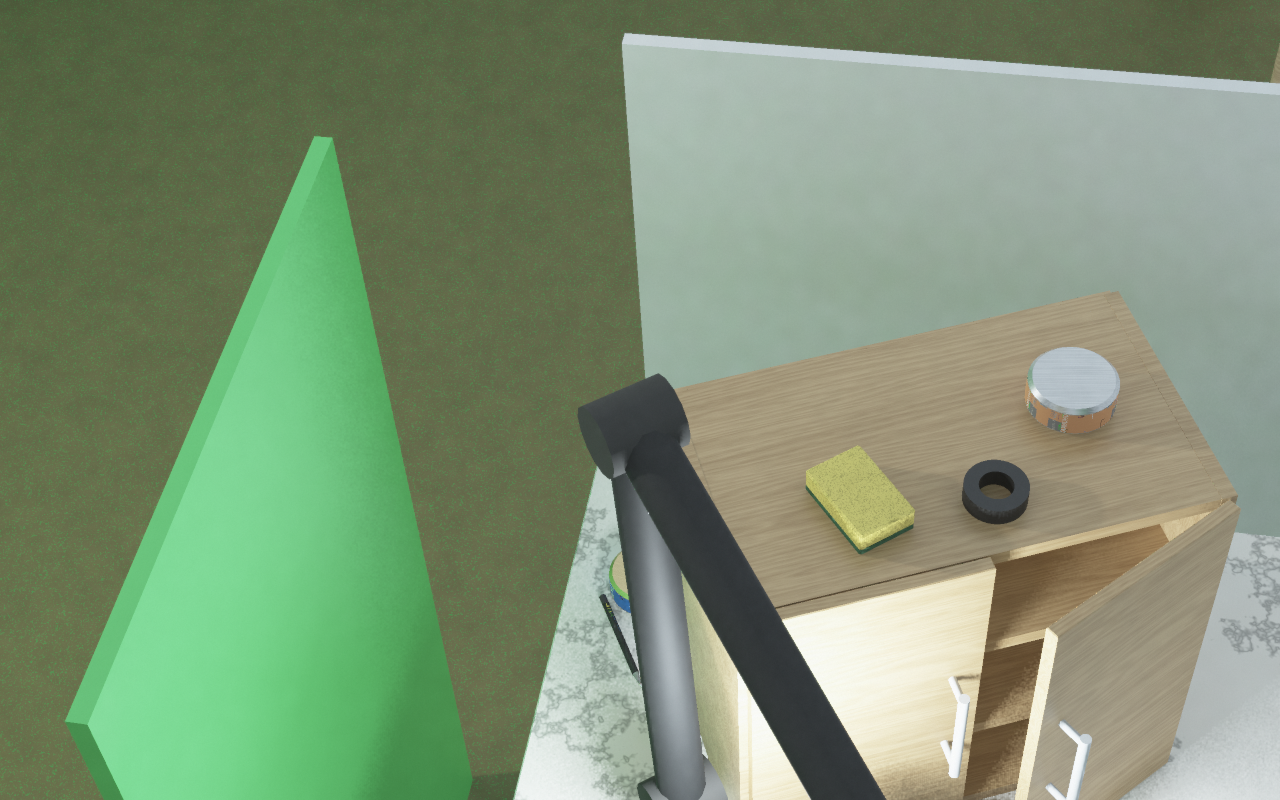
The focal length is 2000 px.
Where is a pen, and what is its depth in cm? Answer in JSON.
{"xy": [620, 638], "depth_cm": 225.6}
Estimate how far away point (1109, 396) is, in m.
1.84
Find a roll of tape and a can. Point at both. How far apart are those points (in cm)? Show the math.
Roll of tape: at (1000, 477), depth ≈ 181.3 cm
Can: at (1072, 390), depth ≈ 184.6 cm
Offset in the image plane ≈ 10.7 cm
Depth offset = 184.6 − 181.3 = 3.3 cm
Distance = √(offset in the image plane² + depth offset²) = √(10.7² + 3.3²) = 11.2 cm
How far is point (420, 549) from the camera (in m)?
2.66
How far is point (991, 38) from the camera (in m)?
4.24
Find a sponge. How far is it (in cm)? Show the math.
Pixel: (859, 499)
Edge pixels: (828, 460), (891, 538)
Size in the image = √((891 − 828)² + (538 − 460)²) = 100 px
Physical size ≈ 9.5 cm
Distance = focal length × physical size ÷ size in the image = 2000 × 9.5 ÷ 100 = 190.0 cm
